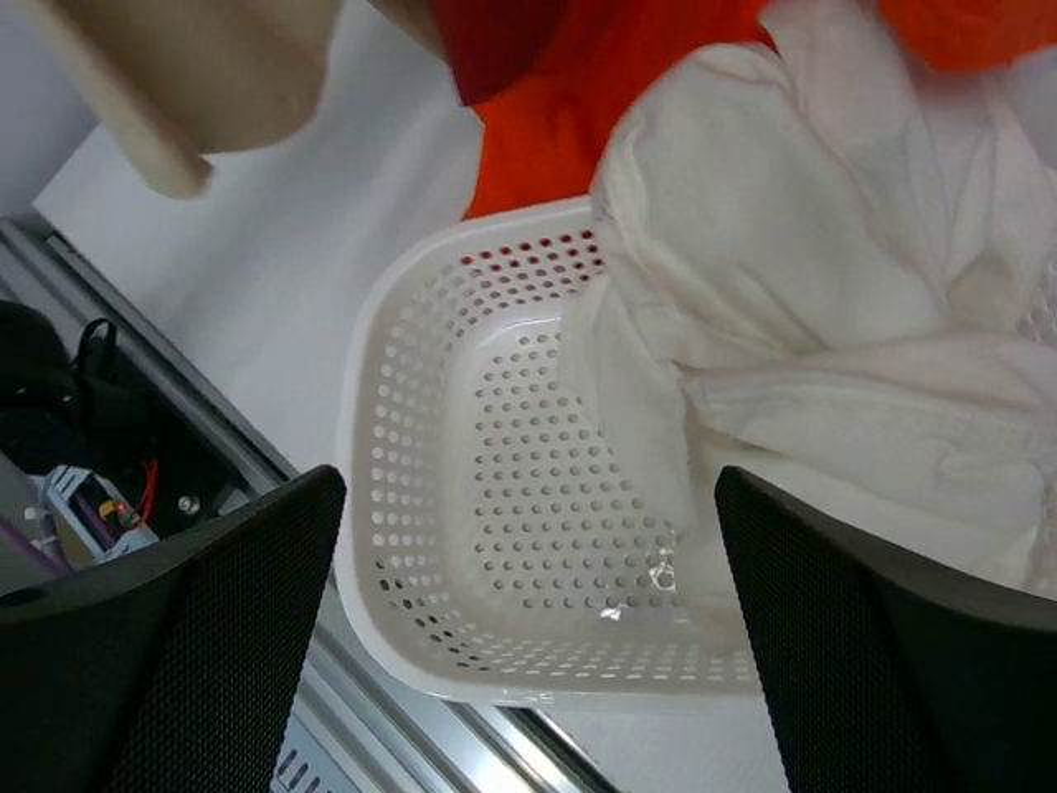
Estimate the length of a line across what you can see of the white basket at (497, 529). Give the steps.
Real size ≈ 23.9 cm
Edge pixels: (411, 253), (574, 705)
Size in pixels = √((574 - 411)² + (705 - 253)²) = 480 px
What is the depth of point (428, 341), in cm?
38.6
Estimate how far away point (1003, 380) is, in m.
0.23
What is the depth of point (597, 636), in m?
0.34
